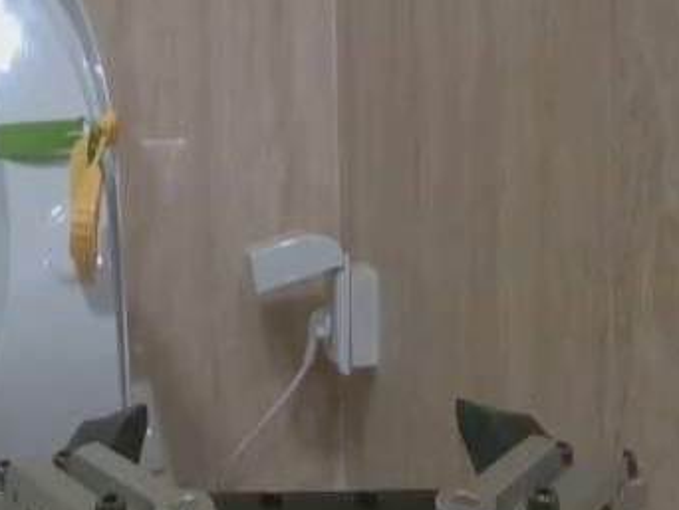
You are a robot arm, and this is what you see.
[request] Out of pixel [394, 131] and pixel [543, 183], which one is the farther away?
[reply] pixel [394, 131]
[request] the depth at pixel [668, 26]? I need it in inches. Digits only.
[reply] 12.3
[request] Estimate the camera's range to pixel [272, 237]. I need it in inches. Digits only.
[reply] 35.4
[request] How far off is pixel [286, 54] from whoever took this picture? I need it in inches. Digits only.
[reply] 35.5
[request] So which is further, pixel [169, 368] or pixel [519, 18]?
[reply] pixel [169, 368]
